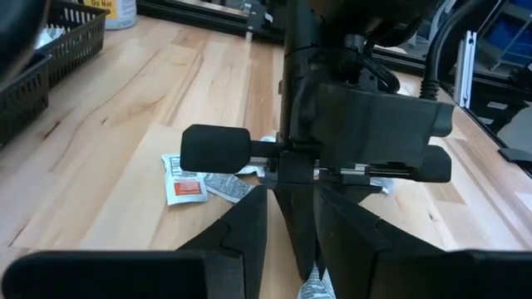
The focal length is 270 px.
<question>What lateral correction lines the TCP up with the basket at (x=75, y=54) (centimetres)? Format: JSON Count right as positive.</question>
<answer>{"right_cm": -24}</answer>
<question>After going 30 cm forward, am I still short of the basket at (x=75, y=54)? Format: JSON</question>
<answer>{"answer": false}</answer>
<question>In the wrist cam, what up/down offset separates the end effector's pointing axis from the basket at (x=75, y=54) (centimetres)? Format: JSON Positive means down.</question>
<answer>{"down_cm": -6}</answer>
